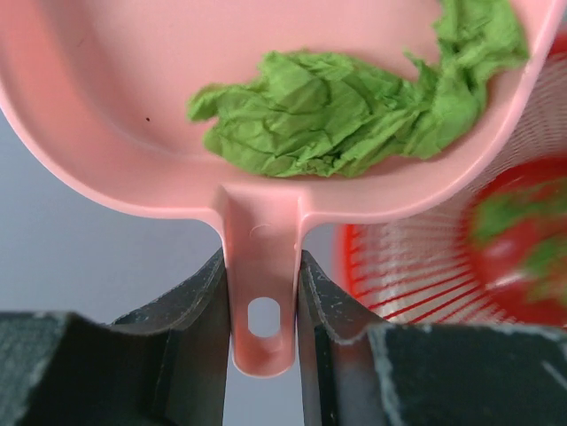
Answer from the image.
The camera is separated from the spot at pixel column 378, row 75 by 11.5 centimeters.
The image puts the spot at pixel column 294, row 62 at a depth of 11.5 centimeters.
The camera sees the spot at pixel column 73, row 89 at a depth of 11.2 centimeters.
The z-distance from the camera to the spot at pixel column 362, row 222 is 10.9 centimeters.
